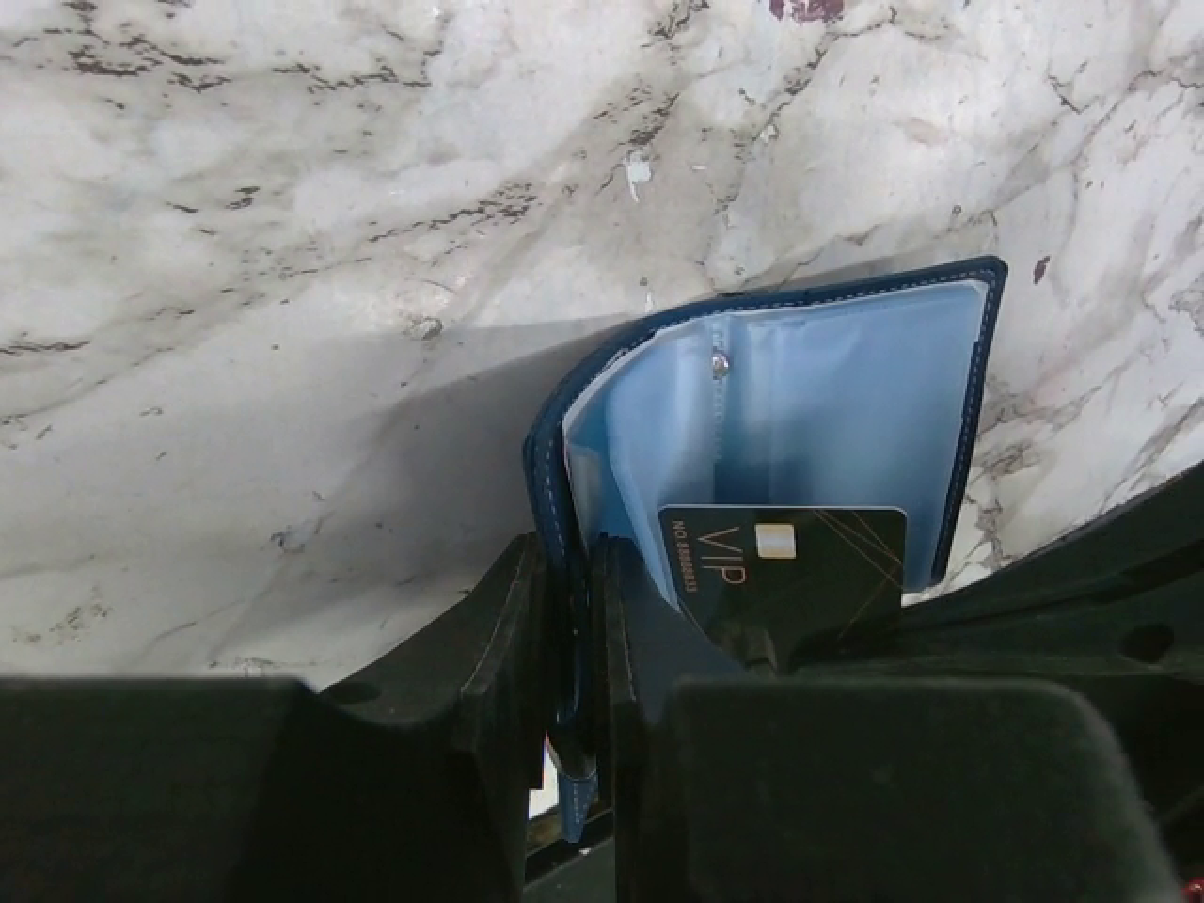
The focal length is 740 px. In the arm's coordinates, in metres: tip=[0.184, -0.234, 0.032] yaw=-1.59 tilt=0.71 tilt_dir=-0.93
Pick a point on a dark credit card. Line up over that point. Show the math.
Dark credit card: at (779, 582)
Going straight down, the gripper lands at: (575, 554)
Offset right in the image ≈ 0.048 m
Offset up in the image ≈ -0.019 m
Image right, in the arm's axes = (cos(yaw), sin(yaw)) = (cos(-1.59), sin(-1.59)) = (-0.019, -1.000)
Image up, in the arm's axes = (-sin(yaw), cos(yaw)) = (1.000, -0.019)
Move = offset right * image right + offset up * image up = 0.048 * (-0.019, -1.000) + (-0.019) * (1.000, -0.019) = (-0.020, -0.048) m
Goal = tip + move = (0.184, -0.234) + (-0.020, -0.048) = (0.164, -0.282) m
Length of the move = sqrt((-0.020)^2 + (-0.048)^2) = 0.052 m
Lined up before the move (within 0.02 m)? 0.052 >= 0.02, so no
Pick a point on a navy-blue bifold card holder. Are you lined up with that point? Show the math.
Navy-blue bifold card holder: at (830, 396)
Going straight down, the gripper lands at: (575, 554)
Offset right in the image ≈ 0.075 m
Offset up in the image ≈ 0.017 m
Image right, in the arm's axes = (cos(yaw), sin(yaw)) = (cos(-1.59), sin(-1.59)) = (-0.019, -1.000)
Image up, in the arm's axes = (-sin(yaw), cos(yaw)) = (1.000, -0.019)
Move = offset right * image right + offset up * image up = 0.075 * (-0.019, -1.000) + 0.017 * (1.000, -0.019) = (0.016, -0.075) m
Goal = tip + move = (0.184, -0.234) + (0.016, -0.075) = (0.200, -0.309) m
Length of the move = sqrt(0.016^2 + (-0.075)^2) = 0.077 m
Lined up (within 0.02 m)? 0.077 >= 0.02, so no
